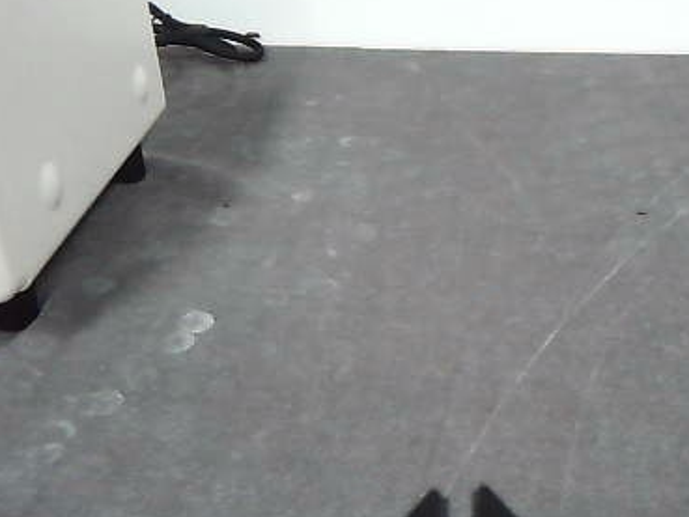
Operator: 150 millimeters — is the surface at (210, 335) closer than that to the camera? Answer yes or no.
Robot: No.
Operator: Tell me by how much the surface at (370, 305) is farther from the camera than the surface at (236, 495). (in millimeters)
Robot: Close to 95 millimeters.
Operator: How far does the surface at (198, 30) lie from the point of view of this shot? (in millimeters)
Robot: It's about 670 millimeters away.
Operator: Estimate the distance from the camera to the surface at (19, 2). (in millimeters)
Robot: 339 millimeters or so.
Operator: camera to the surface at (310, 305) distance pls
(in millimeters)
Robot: It's roughly 379 millimeters from the lens.
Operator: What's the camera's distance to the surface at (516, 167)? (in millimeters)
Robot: Its depth is about 502 millimeters.
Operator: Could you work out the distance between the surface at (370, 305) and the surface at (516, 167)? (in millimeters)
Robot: Around 173 millimeters, point to point.
